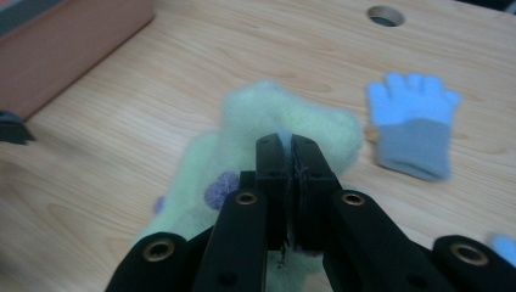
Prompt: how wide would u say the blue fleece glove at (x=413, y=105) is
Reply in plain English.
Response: It measures about 2.7 in.

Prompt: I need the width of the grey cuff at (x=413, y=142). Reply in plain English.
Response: Something like 2.3 in.

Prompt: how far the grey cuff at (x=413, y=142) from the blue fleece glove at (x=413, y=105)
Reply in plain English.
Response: My estimate is 2.0 in.

